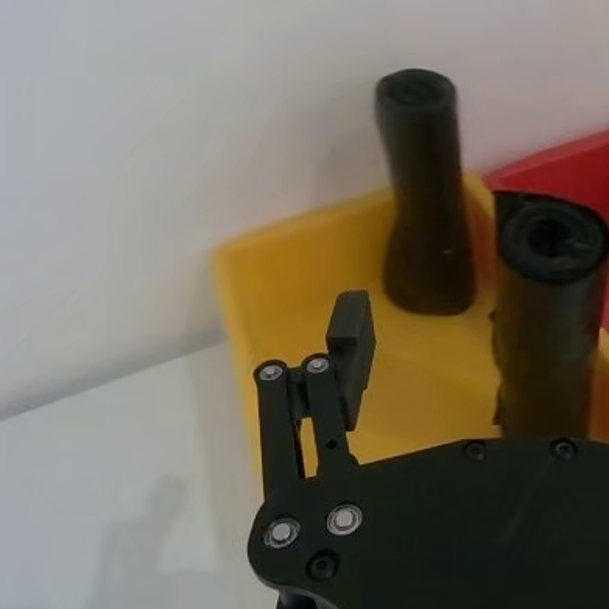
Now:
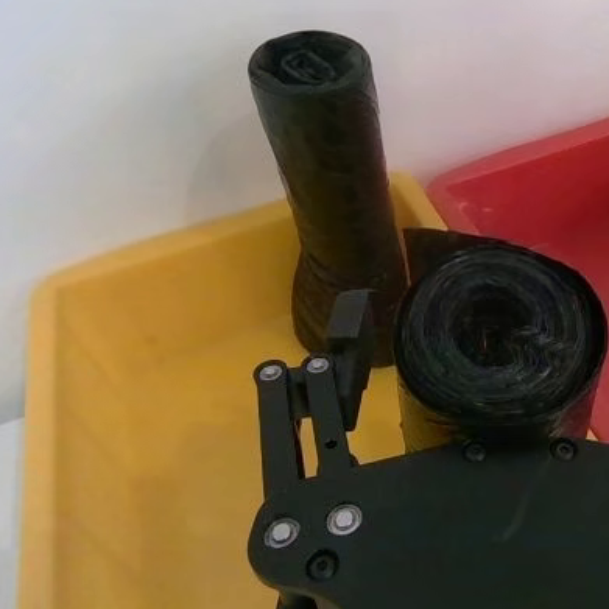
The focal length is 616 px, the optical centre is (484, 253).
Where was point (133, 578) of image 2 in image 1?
hidden
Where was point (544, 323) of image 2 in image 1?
[584, 234]
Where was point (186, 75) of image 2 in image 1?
[326, 100]
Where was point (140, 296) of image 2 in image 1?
[279, 261]
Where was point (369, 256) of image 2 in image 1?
[450, 226]
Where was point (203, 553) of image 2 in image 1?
hidden
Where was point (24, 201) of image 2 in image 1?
[211, 190]
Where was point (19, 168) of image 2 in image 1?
[213, 167]
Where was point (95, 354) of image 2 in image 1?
[249, 302]
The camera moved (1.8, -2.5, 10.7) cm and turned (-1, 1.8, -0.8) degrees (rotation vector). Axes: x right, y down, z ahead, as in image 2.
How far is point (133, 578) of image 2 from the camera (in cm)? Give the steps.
In image 1: hidden, so can't triangulate
Depth: about 23.5 cm
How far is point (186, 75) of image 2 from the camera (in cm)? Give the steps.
In image 1: (326, 100)
Lens distortion: small
Without the rotation = (326, 100) rotated by (1, -1.8, 0.8) degrees = (307, 85)
Disparity in x = 307 - 186 = 121 px
Pixels from centre = 307 - 484 = -177 px
Depth = (focal length * move right - pixels from centre * move ahead) / disparity = (616 * 1.8 - (-177) * 10.7) / 121 = (1108.8 - (-1893.9)) / 121 = 3002.7 / 121 = 24.8 cm
